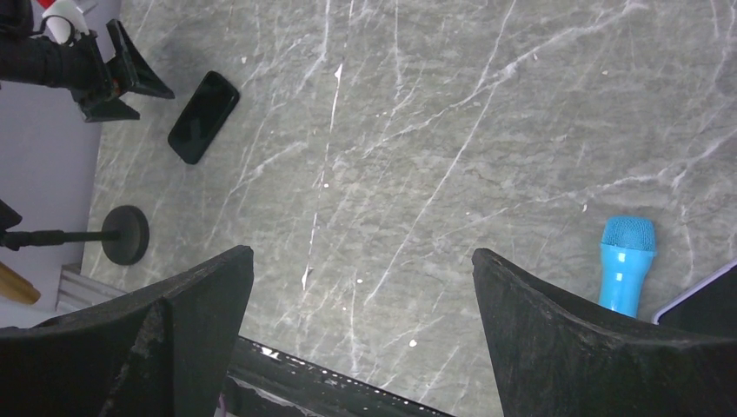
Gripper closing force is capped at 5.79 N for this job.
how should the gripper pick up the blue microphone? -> Gently, around the handle
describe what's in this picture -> A wrist camera looks down past two dark gripper fingers at a grey marble-patterned surface with a blue toy microphone, a dark phone-like object, a partly visible dark item at the right edge and black equipment on the left.
Does the phone seen at x=204, y=116 lie beyond 97 cm of the camera? Answer yes or no. -> No.
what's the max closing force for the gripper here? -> 5.79 N
Measure the straight-line distance from point x=315, y=161 to the phone seen at x=204, y=116. Measure in centimetres. -> Approximately 22.3 cm.
